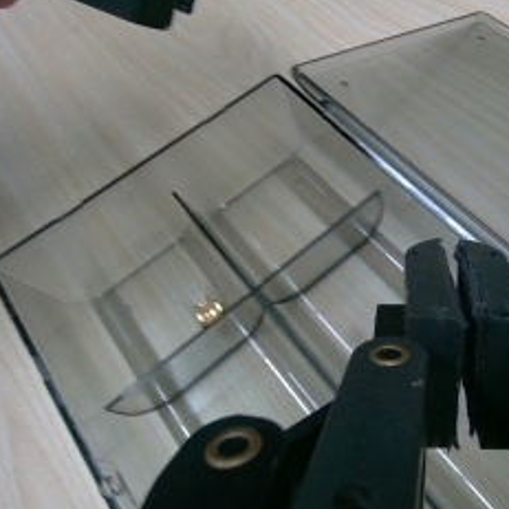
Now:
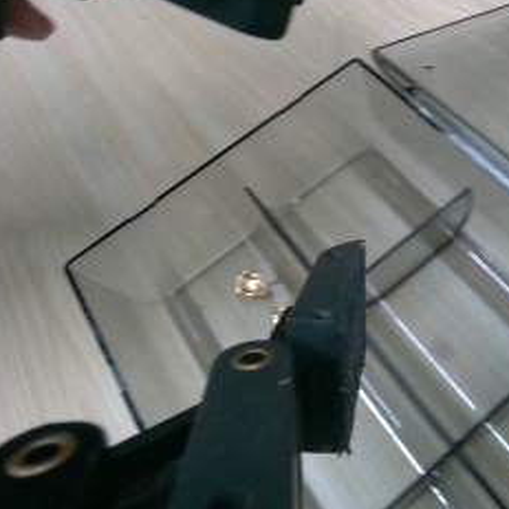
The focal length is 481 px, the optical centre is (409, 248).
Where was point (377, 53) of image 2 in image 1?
[296, 70]
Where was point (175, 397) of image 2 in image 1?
[103, 396]
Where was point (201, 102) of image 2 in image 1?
[131, 112]
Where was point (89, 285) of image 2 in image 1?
[13, 285]
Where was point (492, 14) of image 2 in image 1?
[409, 36]
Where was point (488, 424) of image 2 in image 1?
hidden
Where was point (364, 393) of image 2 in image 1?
[285, 379]
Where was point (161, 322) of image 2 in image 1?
[89, 323]
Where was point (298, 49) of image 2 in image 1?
[228, 64]
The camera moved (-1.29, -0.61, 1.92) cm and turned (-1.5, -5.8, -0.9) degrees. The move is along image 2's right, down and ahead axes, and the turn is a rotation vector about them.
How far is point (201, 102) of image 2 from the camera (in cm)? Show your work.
Same point in image 1: (131, 112)
Lens distortion: small
Without the rotation = (131, 112) rotated by (1.5, 5.8, 0.9) degrees = (193, 102)
Disparity in x = 193 - 201 = -8 px, too small to triangulate
Estimated depth ≈ 24.1 cm
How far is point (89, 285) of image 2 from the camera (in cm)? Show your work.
Same point in image 1: (13, 285)
Lens distortion: small
Without the rotation = (13, 285) rotated by (1.5, 5.8, 0.9) degrees = (89, 265)
Disparity in y = 265 - 285 = -20 px
Pixels from centre = 265 - 248 = 17 px
Depth = (focal length · move down - pixels from centre · move ahead) / disparity = (481 · (-0.61) - 17 · 1.92) / (-20) = (-293.41 - 32.64) / (-20) = -326.05 / (-20) = 16.3 cm
